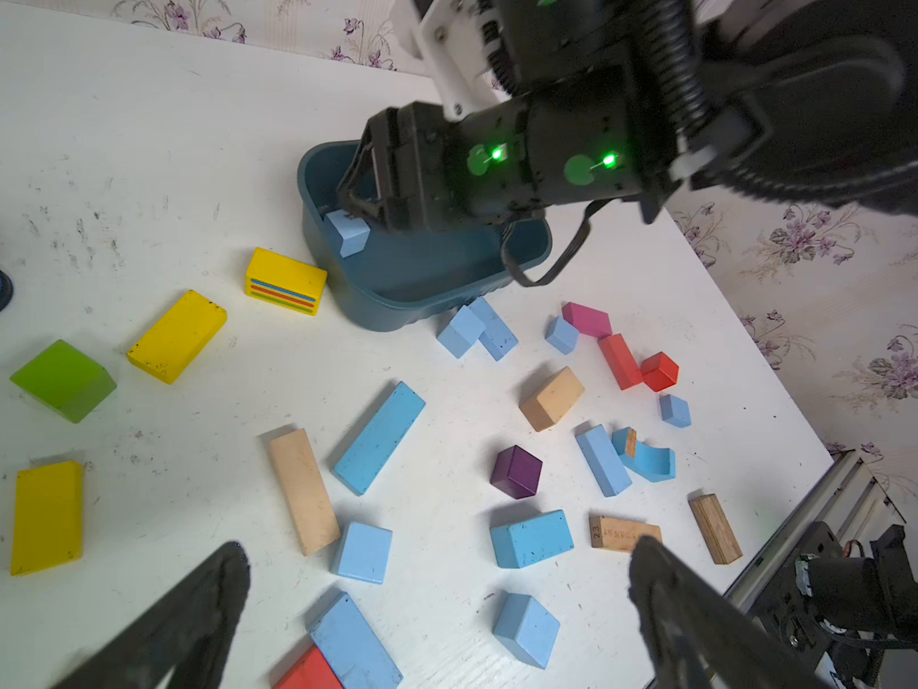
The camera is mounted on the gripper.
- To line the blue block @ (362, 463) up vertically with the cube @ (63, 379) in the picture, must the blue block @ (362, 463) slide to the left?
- Yes
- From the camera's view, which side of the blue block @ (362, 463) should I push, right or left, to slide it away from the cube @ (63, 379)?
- Left
